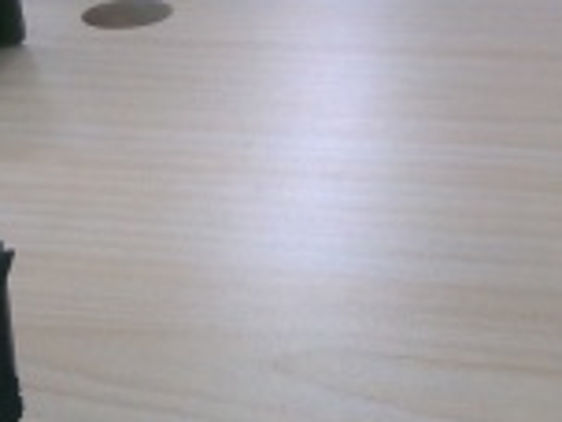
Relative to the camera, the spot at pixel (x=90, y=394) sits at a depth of 20cm.
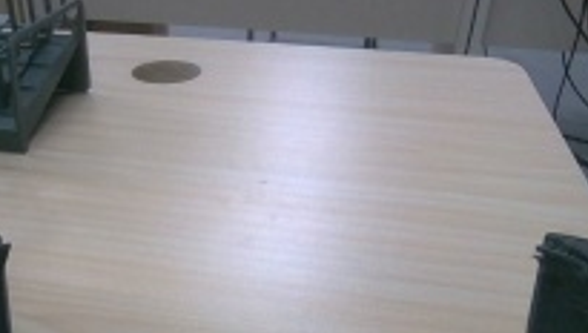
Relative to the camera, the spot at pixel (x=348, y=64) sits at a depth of 48cm.
